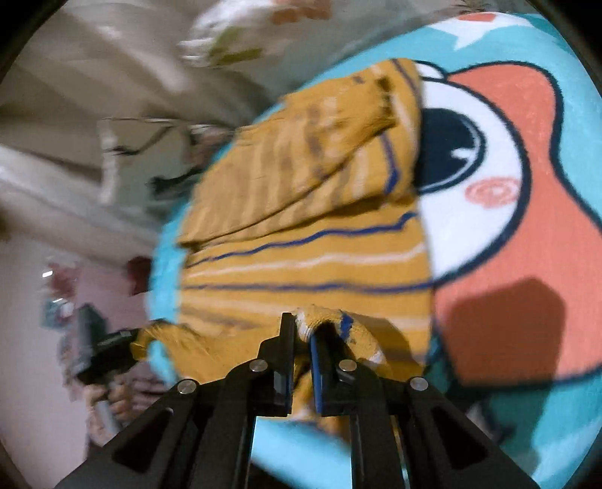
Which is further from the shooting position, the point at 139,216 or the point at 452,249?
the point at 139,216

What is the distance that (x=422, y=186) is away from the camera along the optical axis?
0.434 feet

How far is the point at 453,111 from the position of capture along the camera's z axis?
120mm

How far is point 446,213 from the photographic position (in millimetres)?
118

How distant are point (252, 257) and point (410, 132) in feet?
0.611

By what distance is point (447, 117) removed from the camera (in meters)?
0.124

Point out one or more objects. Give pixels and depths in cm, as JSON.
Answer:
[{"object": "garment", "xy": [251, 276], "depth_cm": 23.1}]

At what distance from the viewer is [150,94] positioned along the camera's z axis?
29.4cm

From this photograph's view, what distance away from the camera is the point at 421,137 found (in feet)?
0.453

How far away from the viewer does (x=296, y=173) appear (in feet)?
0.633

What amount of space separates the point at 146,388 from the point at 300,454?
2.035 meters

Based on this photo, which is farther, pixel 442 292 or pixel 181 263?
pixel 181 263

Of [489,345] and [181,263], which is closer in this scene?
[489,345]

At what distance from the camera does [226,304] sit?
0.250m

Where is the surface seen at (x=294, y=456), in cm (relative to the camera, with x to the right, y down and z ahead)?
(-0.3, 16.4, 13.9)

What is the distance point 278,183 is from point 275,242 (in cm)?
5.6

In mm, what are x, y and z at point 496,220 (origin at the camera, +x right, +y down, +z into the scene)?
(111, -21, 94)

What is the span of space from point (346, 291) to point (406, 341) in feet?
0.174
